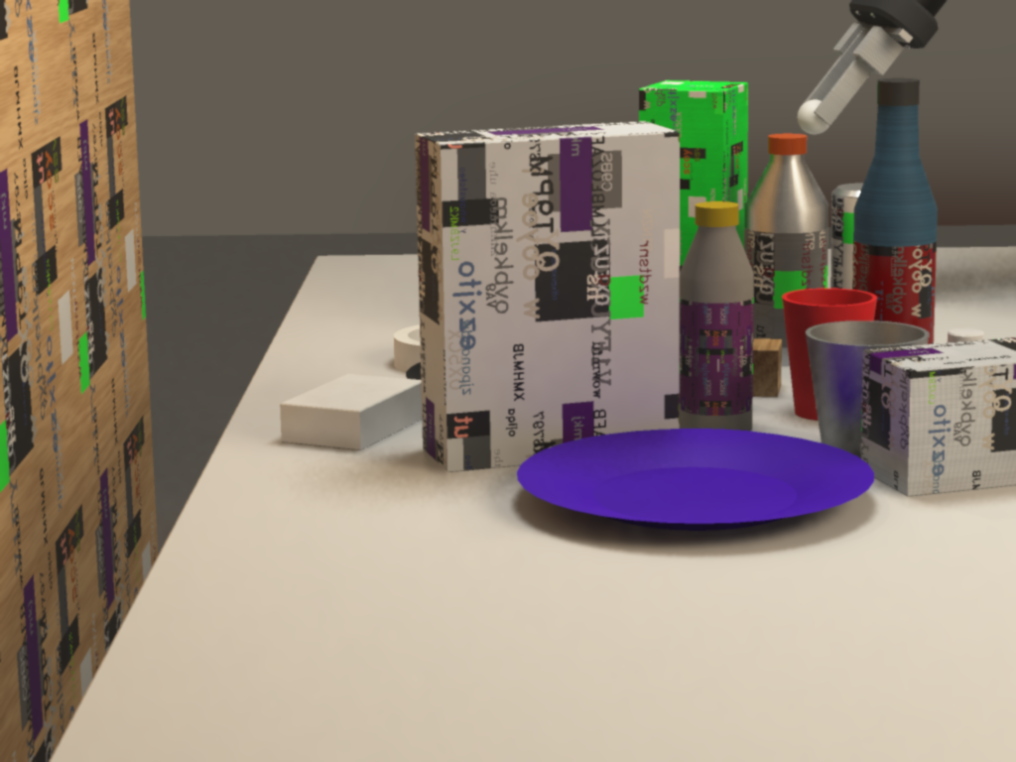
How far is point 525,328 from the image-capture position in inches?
59.34

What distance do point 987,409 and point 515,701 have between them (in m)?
0.469

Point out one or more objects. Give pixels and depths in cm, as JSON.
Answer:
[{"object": "plate", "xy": [696, 477], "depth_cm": 147.7}]

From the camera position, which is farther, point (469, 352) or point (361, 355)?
point (361, 355)

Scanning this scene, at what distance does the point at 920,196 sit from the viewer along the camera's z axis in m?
1.656

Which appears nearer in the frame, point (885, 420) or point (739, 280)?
point (885, 420)

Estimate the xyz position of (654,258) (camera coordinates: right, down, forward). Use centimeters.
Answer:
(9.7, -8.1, 152.3)

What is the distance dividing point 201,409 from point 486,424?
9.255 feet

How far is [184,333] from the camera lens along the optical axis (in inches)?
194.81

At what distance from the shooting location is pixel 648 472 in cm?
149.0

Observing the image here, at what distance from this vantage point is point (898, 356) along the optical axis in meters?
1.463

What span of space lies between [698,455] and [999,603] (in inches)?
12.44

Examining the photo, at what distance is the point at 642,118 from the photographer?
1833 mm

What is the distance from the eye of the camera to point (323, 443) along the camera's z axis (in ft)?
5.190

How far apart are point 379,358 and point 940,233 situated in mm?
4391

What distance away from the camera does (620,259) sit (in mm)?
1516

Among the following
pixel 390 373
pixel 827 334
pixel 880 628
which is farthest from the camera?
pixel 390 373

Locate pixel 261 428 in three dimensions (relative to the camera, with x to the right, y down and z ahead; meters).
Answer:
(-0.175, 0.033, 1.637)
